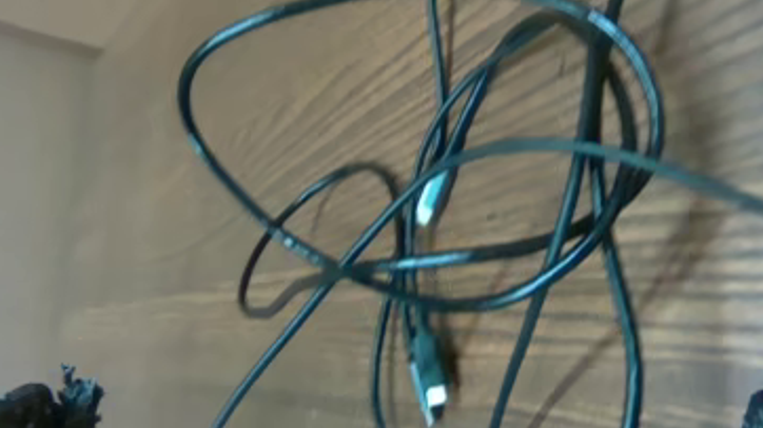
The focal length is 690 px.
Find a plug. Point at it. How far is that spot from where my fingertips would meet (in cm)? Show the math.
Where the fingertips would meet: at (412, 422), depth ~ 9.5 cm
Plug: at (426, 363), depth ~ 30.4 cm
Ahead = object depth - fingertip depth = 30.4 - 9.5 = 20.9 cm
Right of the fingertips ~ 0.6 cm
Down from the fingertips ~ 5.1 cm
Total distance = sqrt(ahead**2 + right**2 + down**2) = sqrt(20.9**2 + 0.6**2 + 5.1**2) = 21.5 cm
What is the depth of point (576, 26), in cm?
27.0
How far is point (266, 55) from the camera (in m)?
0.521
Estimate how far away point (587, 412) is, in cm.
24.5
